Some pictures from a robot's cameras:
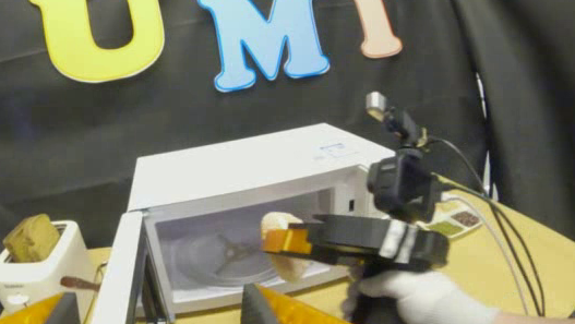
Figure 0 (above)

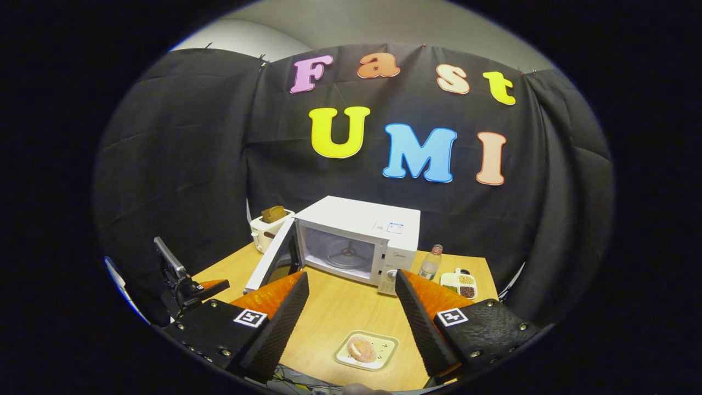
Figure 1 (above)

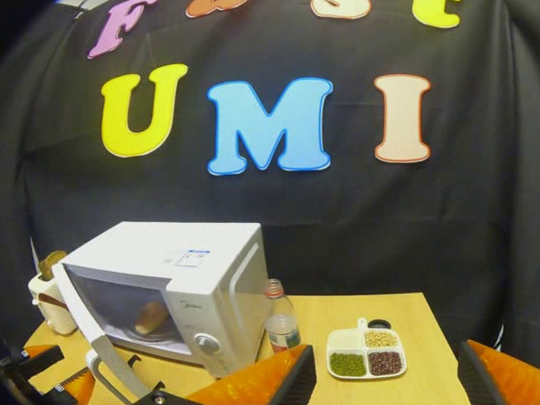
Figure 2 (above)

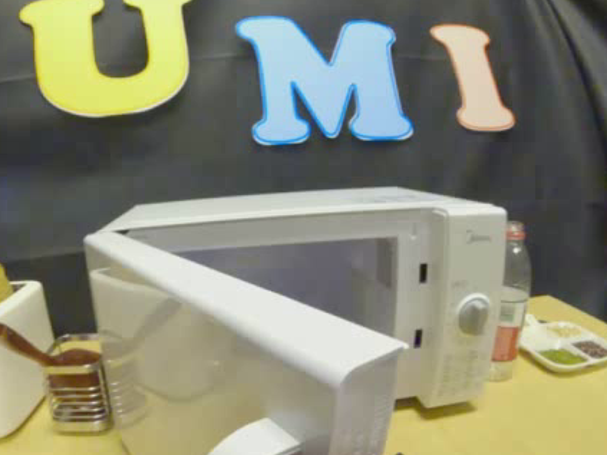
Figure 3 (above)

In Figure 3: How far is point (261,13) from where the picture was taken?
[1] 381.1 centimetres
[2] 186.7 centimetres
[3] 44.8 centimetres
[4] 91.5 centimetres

4

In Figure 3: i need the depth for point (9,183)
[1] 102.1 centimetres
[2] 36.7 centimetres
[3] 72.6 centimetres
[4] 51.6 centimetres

3

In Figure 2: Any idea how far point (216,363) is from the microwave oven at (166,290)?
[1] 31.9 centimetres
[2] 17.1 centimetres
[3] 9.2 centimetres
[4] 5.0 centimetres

2

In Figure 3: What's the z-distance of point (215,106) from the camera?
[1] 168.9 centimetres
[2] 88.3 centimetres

2

